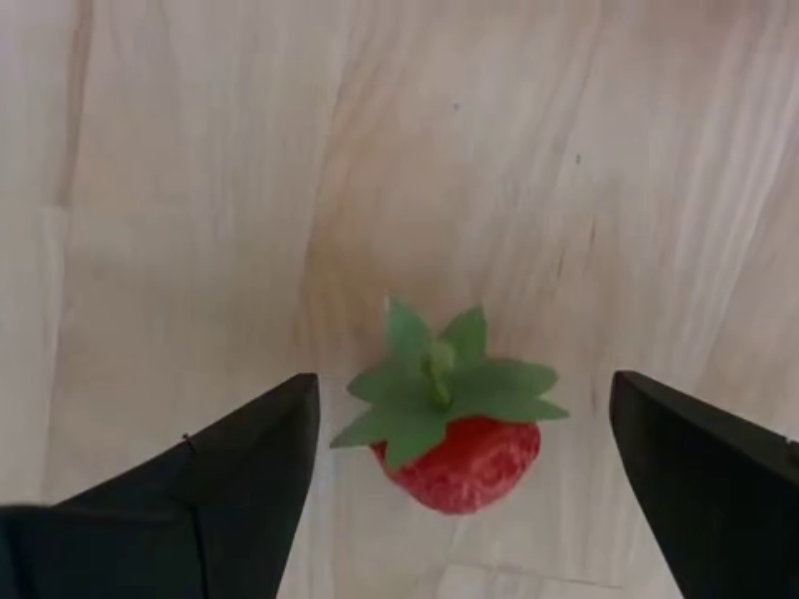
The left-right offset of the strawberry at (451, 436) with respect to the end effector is 0.3 centimetres to the left.
